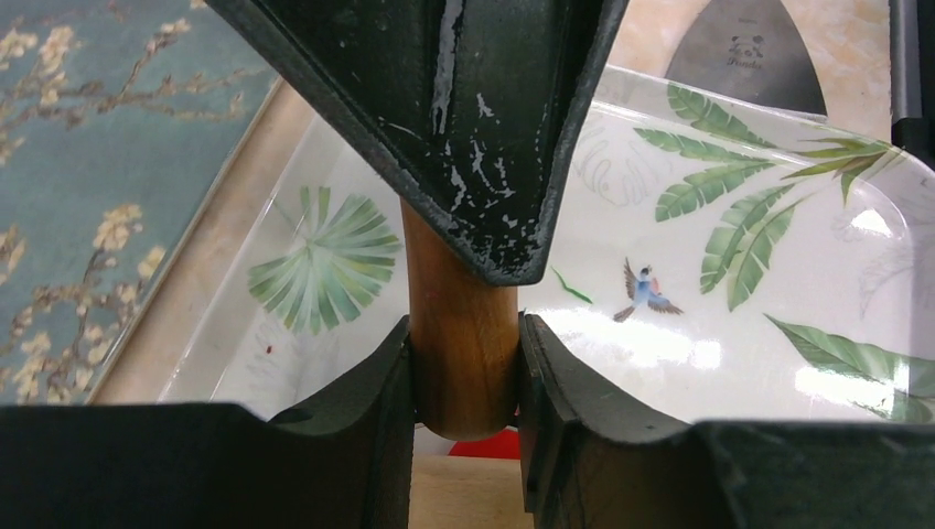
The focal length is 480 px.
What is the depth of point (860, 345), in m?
0.210
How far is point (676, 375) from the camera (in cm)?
20.4
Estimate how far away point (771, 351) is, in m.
0.208
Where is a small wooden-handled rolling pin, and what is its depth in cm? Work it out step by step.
Pixel: (462, 311)
Edges: (410, 322), (517, 315)
Size in pixels = sqrt((517 - 410)**2 + (322 - 315)**2) = 107 px
Physical size ~ 2.5 cm
Distance from the camera = focal length * physical size / size in pixels = 480 * 2.5 / 107 = 11.2 cm
